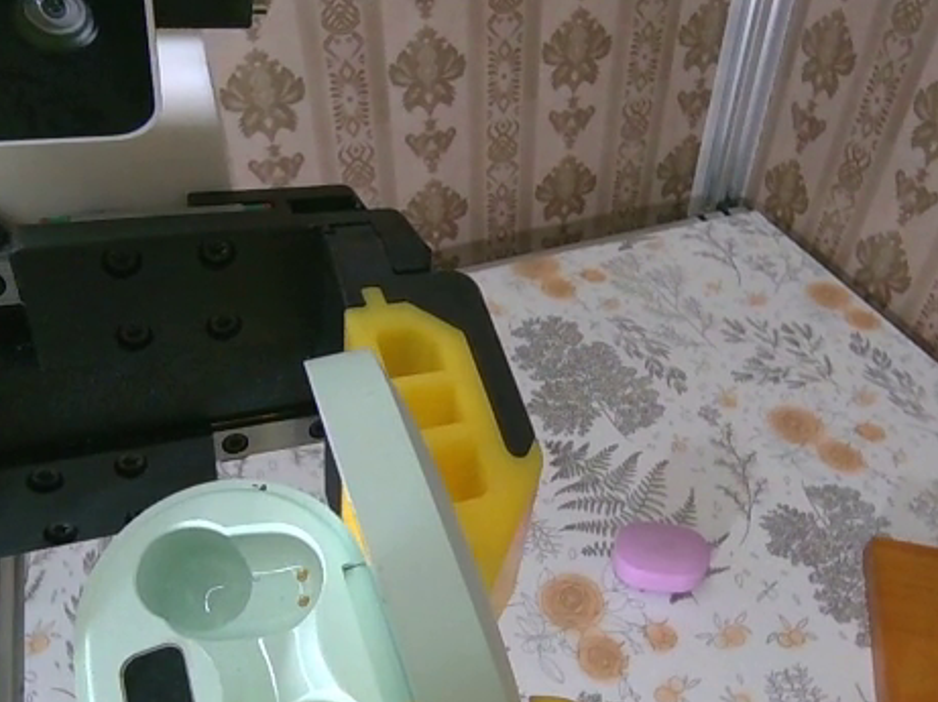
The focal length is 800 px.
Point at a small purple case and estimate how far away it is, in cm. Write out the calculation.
Position in the image: (662, 556)
Endpoints: (613, 552), (708, 563)
Size in pixels = sqrt((708 - 613)^2 + (563 - 552)^2) = 96 px
Physical size: about 5.8 cm
Distance = focal length * physical size / size in pixels = 800 * 5.8 / 96 = 48.3 cm
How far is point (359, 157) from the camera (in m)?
0.71
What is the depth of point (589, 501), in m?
0.55
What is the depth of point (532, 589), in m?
0.50
